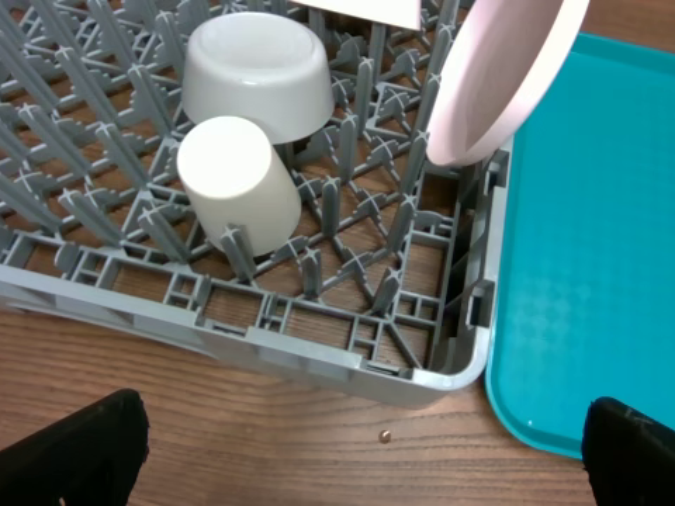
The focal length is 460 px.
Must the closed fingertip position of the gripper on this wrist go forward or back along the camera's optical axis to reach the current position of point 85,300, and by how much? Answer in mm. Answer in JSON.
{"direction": "forward", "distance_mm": 166}

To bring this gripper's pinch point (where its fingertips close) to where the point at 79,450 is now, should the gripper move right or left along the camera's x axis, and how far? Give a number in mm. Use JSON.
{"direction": "left", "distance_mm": 47}

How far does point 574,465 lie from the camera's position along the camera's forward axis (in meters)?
0.327

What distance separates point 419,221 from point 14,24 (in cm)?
40.1

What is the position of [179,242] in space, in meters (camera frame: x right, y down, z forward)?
(-0.111, -0.007, 0.332)

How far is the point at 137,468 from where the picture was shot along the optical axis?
0.314 feet

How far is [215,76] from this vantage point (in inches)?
12.08

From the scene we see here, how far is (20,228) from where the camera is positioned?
1.235 feet

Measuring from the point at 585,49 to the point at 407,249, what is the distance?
307mm

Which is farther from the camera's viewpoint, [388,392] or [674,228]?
[674,228]

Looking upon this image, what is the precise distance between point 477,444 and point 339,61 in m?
0.353

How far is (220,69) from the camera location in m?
0.305

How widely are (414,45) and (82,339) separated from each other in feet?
1.295

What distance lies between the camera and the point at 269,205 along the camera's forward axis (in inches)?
11.67

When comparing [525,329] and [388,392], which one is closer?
[388,392]

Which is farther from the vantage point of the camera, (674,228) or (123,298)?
(674,228)

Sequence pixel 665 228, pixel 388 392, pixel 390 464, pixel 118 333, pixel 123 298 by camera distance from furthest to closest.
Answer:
pixel 665 228 > pixel 118 333 > pixel 390 464 > pixel 388 392 > pixel 123 298

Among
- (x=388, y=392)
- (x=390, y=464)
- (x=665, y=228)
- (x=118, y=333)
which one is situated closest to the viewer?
(x=388, y=392)

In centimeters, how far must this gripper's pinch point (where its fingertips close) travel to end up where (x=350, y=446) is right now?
25.7

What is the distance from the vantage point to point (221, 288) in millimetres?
363

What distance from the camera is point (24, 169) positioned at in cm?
37.3

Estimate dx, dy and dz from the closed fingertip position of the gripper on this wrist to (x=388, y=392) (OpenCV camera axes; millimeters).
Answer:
(28, 55, 194)

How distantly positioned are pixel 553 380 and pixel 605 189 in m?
0.189

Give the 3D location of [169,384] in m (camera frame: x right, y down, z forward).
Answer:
(-0.122, 0.096, 0.341)

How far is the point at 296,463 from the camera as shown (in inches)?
12.76

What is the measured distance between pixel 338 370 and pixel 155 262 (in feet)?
0.601

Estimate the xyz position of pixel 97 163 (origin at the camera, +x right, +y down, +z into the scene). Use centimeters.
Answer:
(-19.6, -7.3, 38.7)
